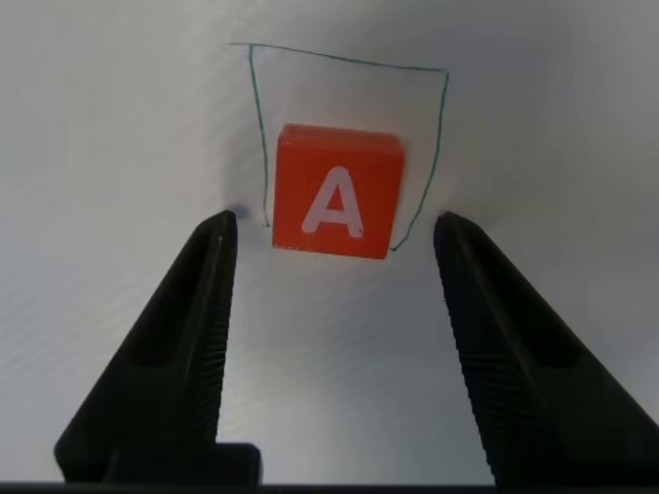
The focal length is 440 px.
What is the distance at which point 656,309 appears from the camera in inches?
5.39

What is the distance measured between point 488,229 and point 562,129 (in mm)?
31

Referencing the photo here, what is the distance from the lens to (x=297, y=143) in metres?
0.10

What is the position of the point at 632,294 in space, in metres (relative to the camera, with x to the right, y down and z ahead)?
(0.087, 0.014, 0.135)

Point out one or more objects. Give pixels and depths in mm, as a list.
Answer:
- block (337, 191): 105 mm

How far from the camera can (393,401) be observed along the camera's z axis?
15.6 centimetres

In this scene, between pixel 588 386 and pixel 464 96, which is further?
pixel 464 96

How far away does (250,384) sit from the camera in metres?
0.15

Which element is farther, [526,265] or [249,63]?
[526,265]

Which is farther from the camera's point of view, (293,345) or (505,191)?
(293,345)

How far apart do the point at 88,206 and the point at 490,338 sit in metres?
0.11

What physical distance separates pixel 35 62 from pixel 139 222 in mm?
49

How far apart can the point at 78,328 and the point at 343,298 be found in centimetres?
9.1

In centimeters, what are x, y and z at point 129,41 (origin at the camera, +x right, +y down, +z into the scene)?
(-4.9, -5.0, 10.4)

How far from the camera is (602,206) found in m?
0.12

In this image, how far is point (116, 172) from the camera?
12.0cm

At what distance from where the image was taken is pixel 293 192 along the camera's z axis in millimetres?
106

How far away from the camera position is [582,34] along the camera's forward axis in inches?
4.07
